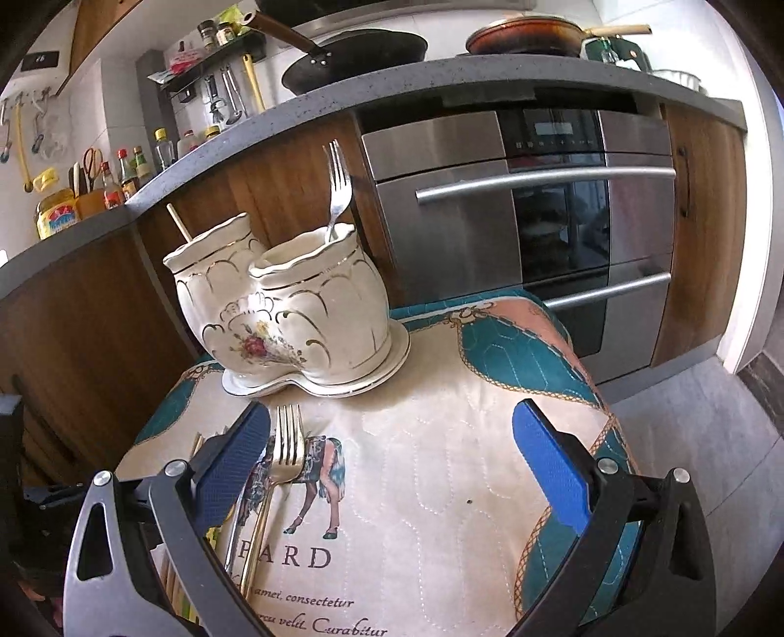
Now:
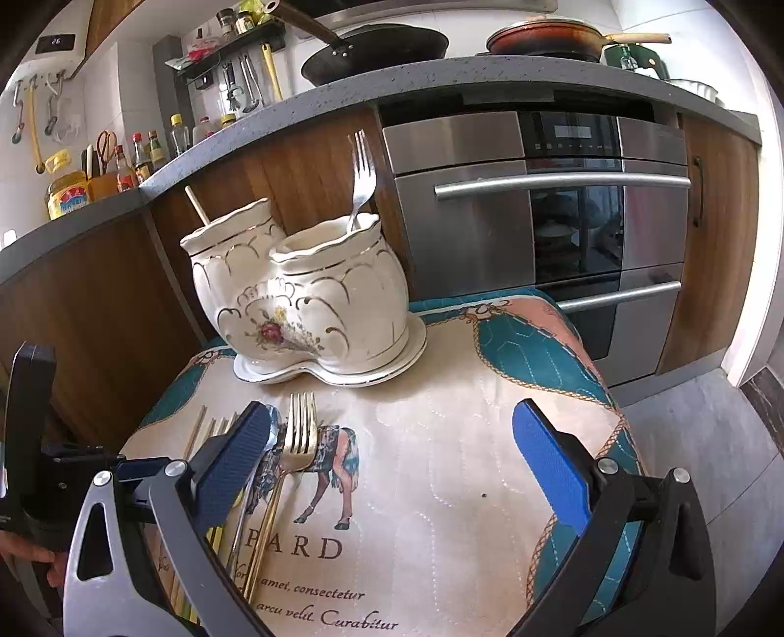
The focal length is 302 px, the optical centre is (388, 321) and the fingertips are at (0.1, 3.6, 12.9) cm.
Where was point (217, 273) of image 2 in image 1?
[199, 290]
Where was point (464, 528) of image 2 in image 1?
[450, 535]
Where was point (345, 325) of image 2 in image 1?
[325, 336]
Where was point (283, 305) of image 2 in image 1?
[264, 319]
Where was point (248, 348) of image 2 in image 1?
[233, 362]
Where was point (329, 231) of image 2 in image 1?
[307, 242]
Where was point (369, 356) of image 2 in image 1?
[351, 366]
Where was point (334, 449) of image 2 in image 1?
[321, 459]
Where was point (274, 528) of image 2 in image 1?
[265, 539]
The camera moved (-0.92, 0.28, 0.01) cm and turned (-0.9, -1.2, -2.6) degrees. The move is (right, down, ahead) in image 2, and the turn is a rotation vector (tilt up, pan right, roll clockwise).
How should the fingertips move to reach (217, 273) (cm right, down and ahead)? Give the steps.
In image 1: (199, 290)
Lens distortion: too large to triangulate
Depth by eye: about 19.0 cm
Right of the camera: about -12.2 cm
Down from the camera: about -3.4 cm
Offset = (right, down, depth) - fingertips = (-12.2, -3.4, 19.0) - (0.1, 3.6, 12.9) = (-12.3, -7.0, 6.1) cm
If I closed now, would that point be between the fingertips? no
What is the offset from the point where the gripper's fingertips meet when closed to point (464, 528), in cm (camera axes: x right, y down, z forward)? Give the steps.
In image 1: (450, 535)
Lens distortion: too large to triangulate
Depth by eye: about 11.8 cm
Right of the camera: about 3.7 cm
Down from the camera: about 10.1 cm
Offset = (right, down, depth) - fingertips = (3.7, 10.1, 11.8) - (0.1, 3.6, 12.9) = (3.6, 6.5, -1.1) cm
If I closed now, would that point be between the fingertips? no
